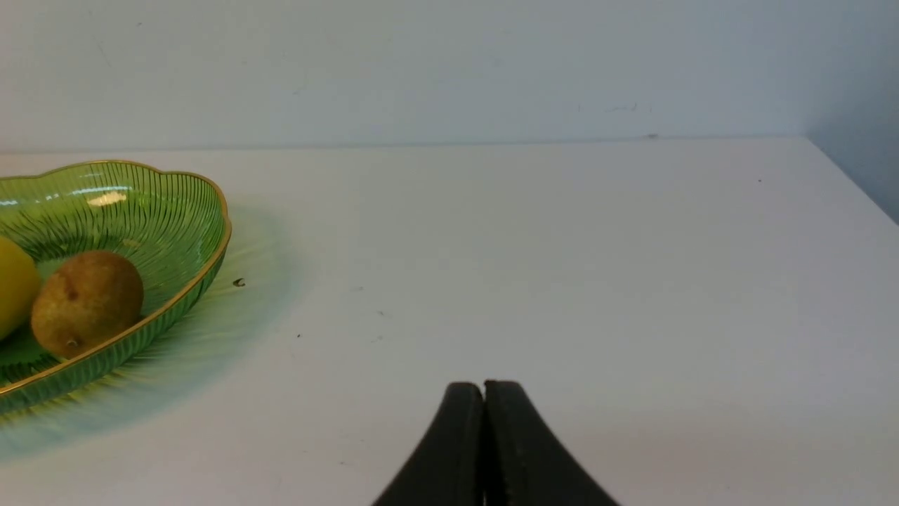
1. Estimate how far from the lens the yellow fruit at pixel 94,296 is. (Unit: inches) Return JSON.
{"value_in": 12.6}
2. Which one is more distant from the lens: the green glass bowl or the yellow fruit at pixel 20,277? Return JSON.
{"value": "green glass bowl"}
